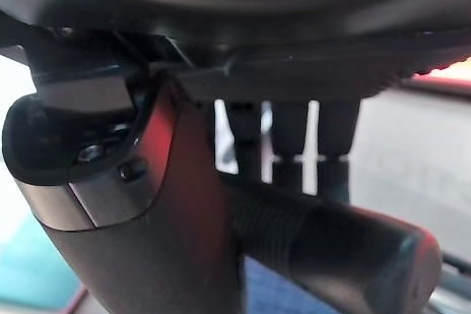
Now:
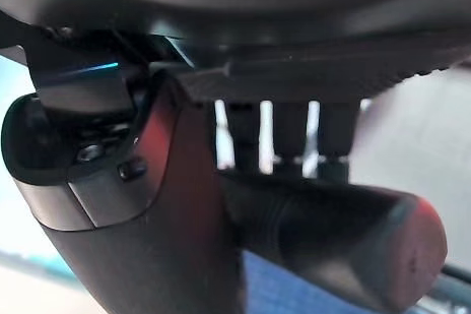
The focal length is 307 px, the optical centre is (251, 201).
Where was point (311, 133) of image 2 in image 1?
hidden
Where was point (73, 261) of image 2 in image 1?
on the gripper
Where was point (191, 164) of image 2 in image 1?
on the gripper
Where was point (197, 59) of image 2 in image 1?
on the gripper
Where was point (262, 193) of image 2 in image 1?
moved
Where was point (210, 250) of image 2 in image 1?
on the gripper
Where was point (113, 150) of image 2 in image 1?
on the gripper
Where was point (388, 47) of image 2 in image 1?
on the gripper
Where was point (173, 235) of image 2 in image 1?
on the gripper
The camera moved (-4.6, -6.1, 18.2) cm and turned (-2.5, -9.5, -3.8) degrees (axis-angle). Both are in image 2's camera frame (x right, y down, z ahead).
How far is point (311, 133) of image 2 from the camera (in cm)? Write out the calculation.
Match in image 1: hidden, so can't triangulate
Depth by eye ≈ 11.7 cm
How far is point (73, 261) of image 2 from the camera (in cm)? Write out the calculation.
Match in image 1: it moves with the camera, so can't triangulate
Depth by eye ≈ 6.5 cm
